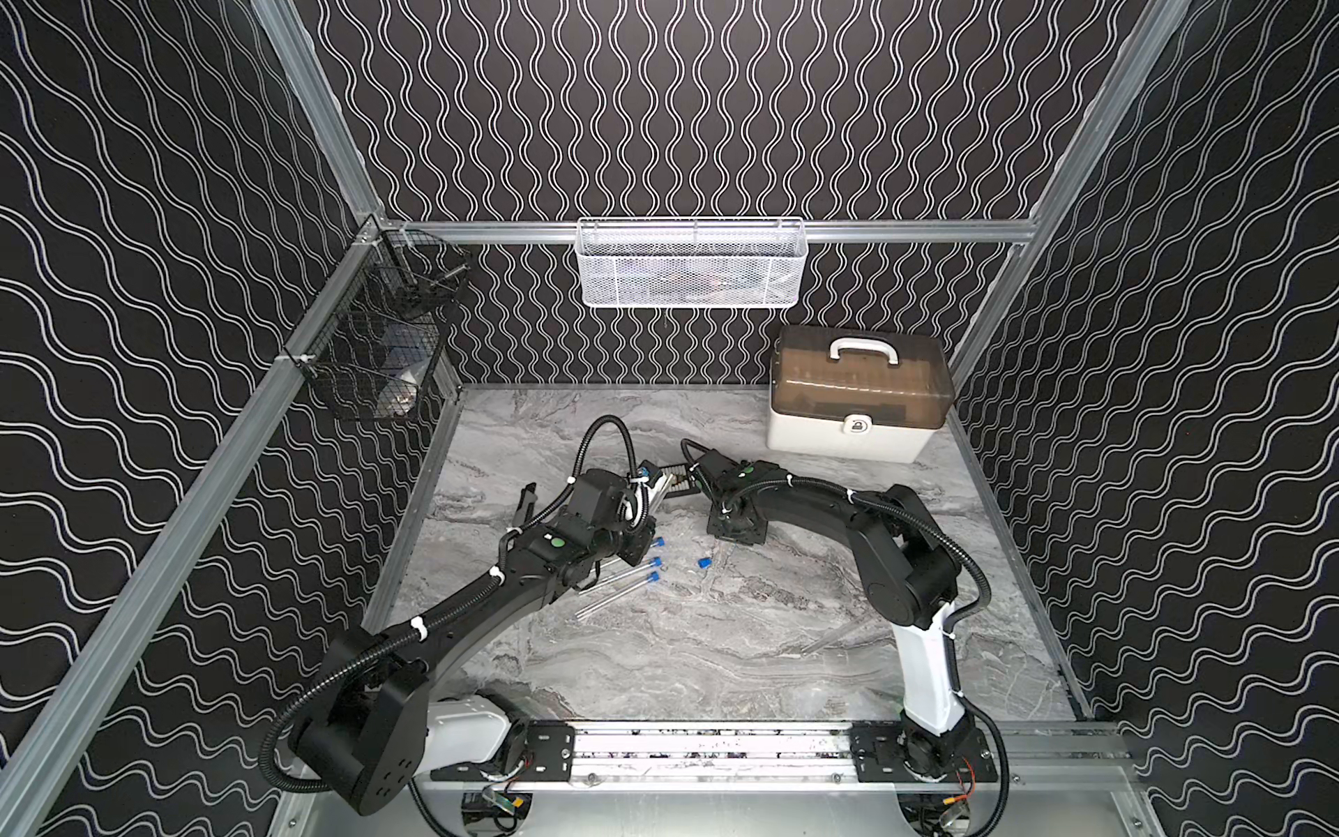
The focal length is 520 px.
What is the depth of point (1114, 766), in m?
0.76
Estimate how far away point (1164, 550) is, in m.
0.69
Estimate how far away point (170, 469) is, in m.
0.56
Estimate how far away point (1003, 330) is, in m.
1.07
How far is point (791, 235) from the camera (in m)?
0.95
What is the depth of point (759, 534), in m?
0.89
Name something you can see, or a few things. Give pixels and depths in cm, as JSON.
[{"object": "white box brown lid", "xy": [835, 393], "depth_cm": 93.8}]
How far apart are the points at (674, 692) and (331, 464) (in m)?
0.67
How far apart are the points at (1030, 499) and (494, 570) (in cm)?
96.5
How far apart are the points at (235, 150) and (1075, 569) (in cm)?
136.4
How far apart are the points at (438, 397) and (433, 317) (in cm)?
20.6
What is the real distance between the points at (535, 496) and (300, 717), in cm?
62.3
